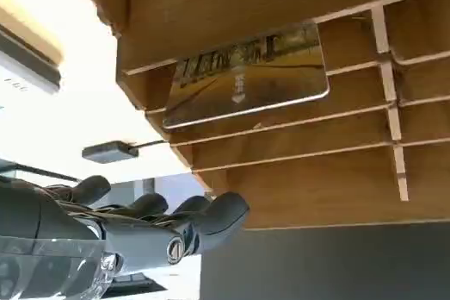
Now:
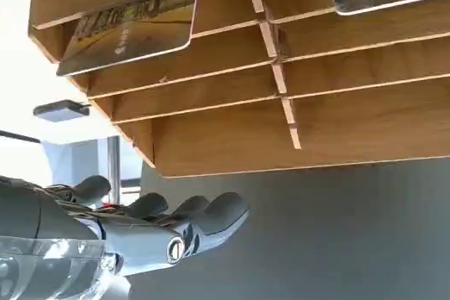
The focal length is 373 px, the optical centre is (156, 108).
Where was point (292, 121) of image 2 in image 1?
[402, 171]
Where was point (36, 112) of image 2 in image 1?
[85, 153]
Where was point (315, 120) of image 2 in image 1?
[420, 169]
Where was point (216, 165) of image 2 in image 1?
[305, 217]
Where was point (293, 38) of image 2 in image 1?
[413, 80]
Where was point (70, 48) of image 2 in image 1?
[174, 95]
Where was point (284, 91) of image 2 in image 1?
[398, 138]
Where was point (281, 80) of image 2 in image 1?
[397, 126]
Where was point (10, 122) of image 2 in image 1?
[58, 163]
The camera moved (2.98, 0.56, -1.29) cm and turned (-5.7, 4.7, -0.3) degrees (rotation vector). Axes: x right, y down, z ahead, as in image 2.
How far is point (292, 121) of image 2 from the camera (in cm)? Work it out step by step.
Match in image 1: (402, 171)
Lens distortion: small
With the camera's turn undone = (402, 171) rotated by (5.7, -4.7, 0.3) degrees = (358, 132)
Disparity in x = 358 - 292 = 66 px
Pixels from centre = 358 - 156 = 202 px
Depth = (focal length * move right - pixels from centre * move ahead) / disparity = (373 * 2.98 - 202 * (-1.29)) / 66 = (1111.54 - (-260.58)) / 66 = 1372.12 / 66 = 20.8 cm
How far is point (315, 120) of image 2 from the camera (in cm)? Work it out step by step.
Match in image 1: (420, 169)
Lens distortion: small
With the camera's turn undone = (420, 169) rotated by (5.7, -4.7, 0.3) degrees = (374, 130)
Disparity in x = 374 - 315 = 59 px
Pixels from centre = 374 - 156 = 218 px
Depth = (focal length * move right - pixels from centre * move ahead) / disparity = (373 * 2.98 - 218 * (-1.29)) / 59 = (1111.54 - (-281.22)) / 59 = 1392.76 / 59 = 23.6 cm
